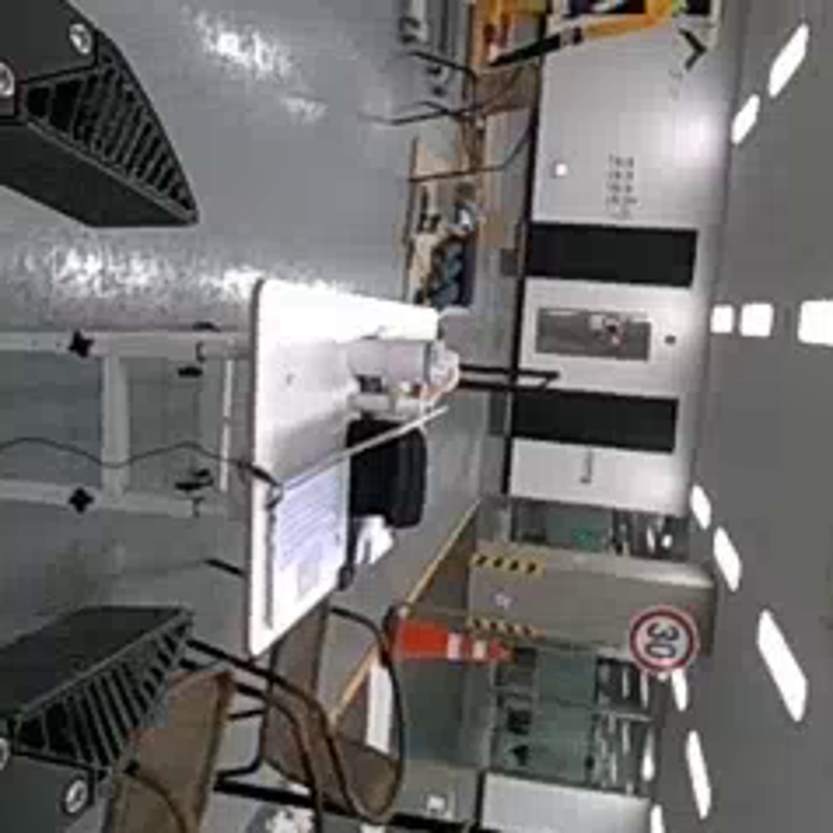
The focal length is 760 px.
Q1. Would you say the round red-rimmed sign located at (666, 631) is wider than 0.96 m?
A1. nope

